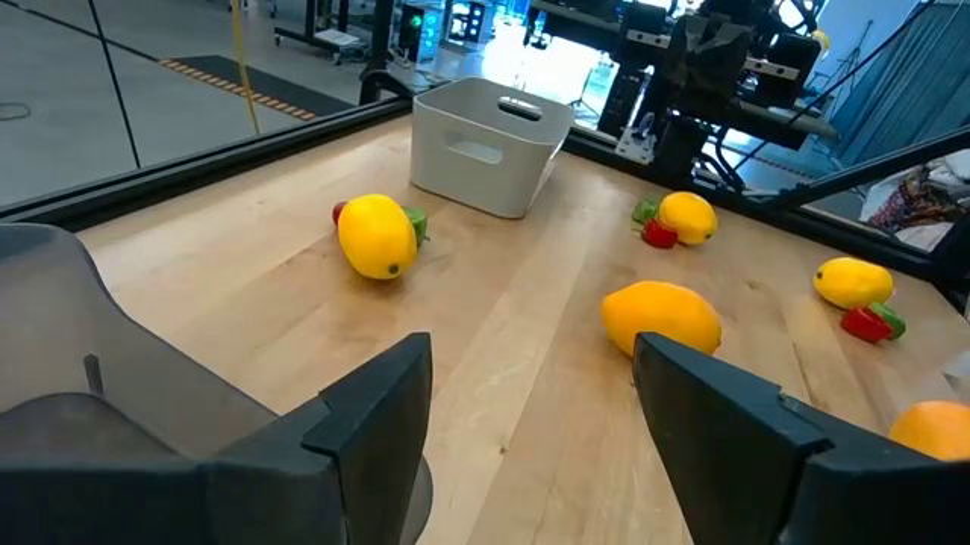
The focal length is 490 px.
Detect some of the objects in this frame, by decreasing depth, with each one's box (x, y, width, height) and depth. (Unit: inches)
yellow lemon: [658, 192, 59, 53], 20.4 in
red strawberry: [641, 218, 36, 30], 19.9 in
yellow lemon: [812, 257, 81, 52], 18.8 in
red strawberry: [840, 307, 53, 37], 17.6 in
white plastic basket: [411, 77, 162, 141], 17.4 in
yellow lemon: [338, 194, 79, 86], 12.6 in
yellow lemon: [602, 282, 119, 75], 12.3 in
orange fruit: [890, 401, 80, 59], 11.2 in

